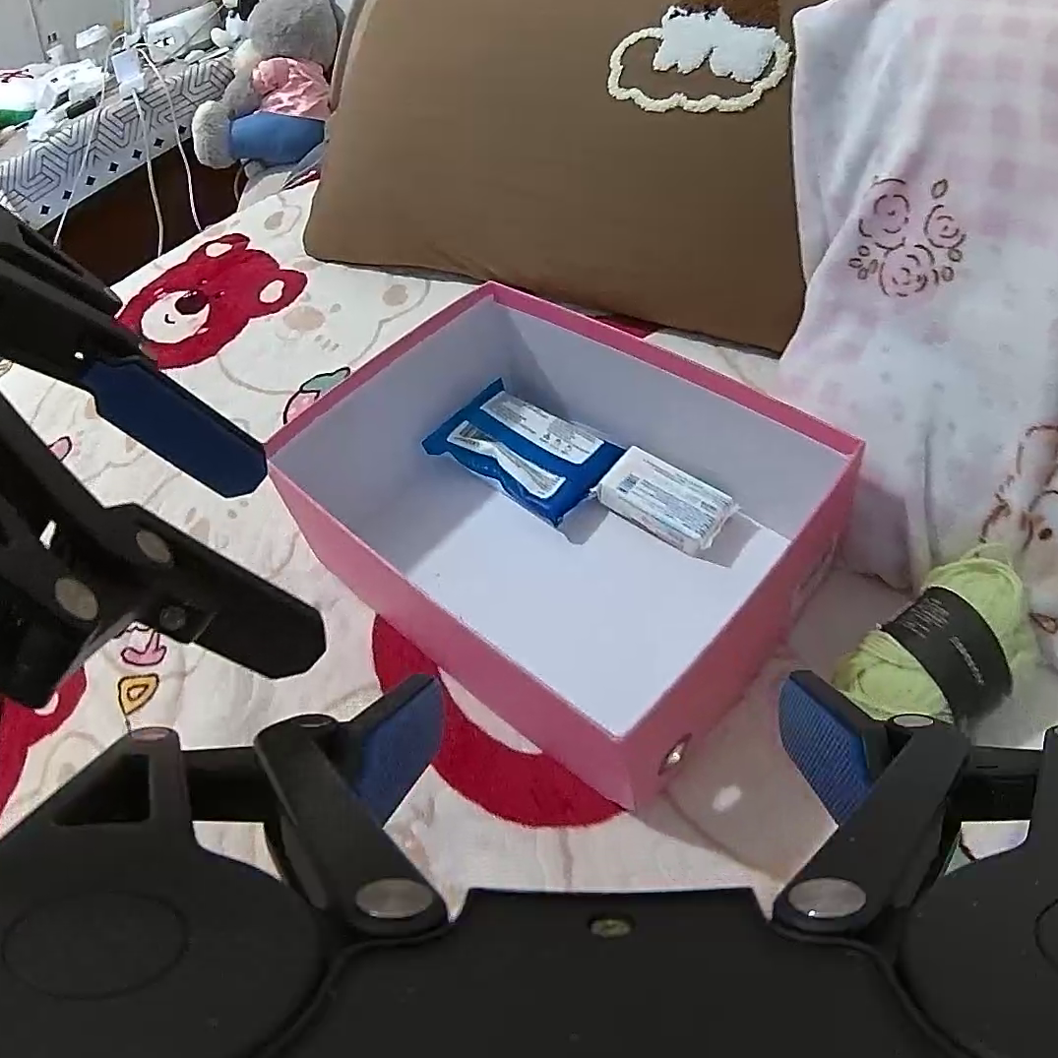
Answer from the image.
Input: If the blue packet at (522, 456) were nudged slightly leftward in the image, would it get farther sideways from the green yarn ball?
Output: yes
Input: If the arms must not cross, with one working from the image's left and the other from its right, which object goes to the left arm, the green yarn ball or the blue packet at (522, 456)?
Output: the blue packet
